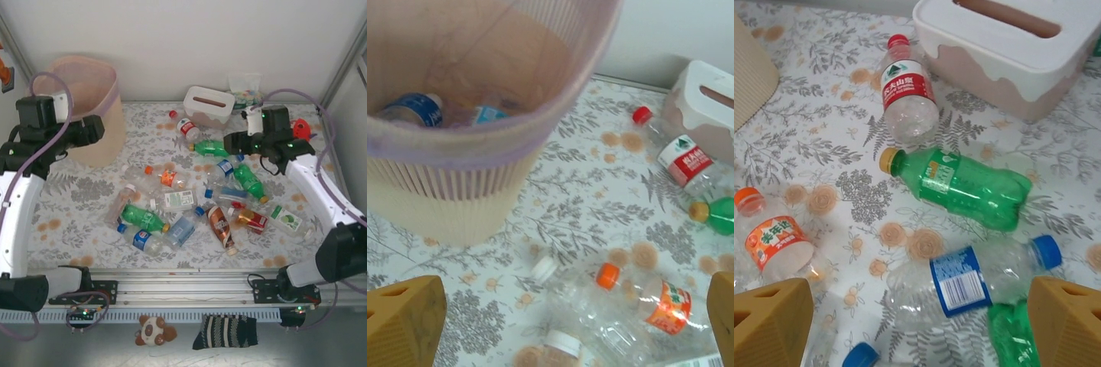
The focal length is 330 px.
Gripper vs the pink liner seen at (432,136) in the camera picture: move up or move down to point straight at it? up
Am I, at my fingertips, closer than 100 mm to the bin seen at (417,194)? no
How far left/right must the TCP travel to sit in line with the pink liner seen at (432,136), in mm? 63 to the left
